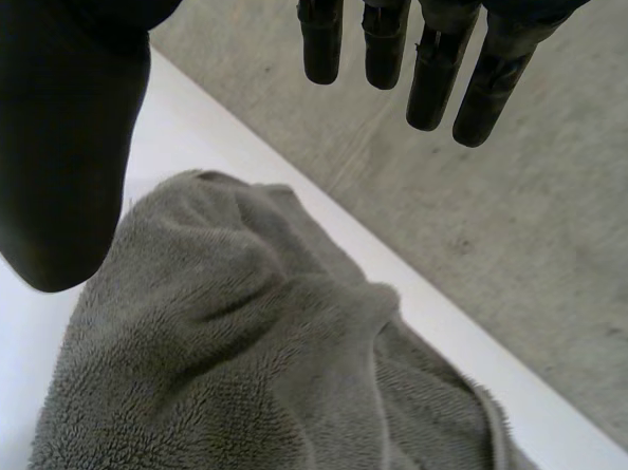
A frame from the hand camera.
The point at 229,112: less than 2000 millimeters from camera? Yes
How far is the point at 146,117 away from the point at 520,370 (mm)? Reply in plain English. About 595 millimeters apart.
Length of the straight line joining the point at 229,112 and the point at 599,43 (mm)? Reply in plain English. roughly 546 millimeters
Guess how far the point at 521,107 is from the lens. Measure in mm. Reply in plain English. The depth is 538 millimeters.
